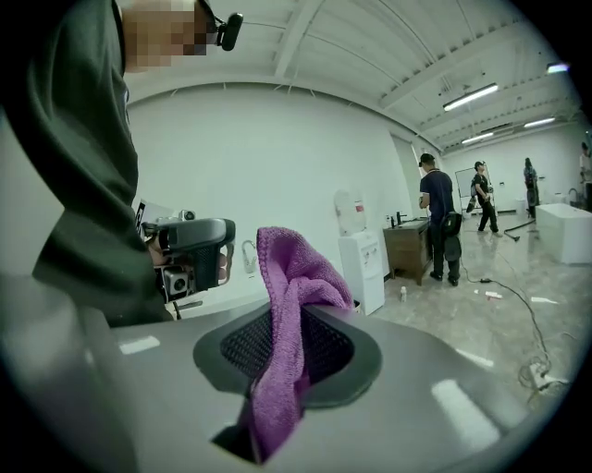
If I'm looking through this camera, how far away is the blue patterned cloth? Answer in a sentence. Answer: I'd need a view that shows the blue patterned cloth, and this one doesn't.
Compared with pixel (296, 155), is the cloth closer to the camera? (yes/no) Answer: Yes
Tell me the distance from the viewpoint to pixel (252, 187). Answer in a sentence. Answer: I'd estimate 115 centimeters.
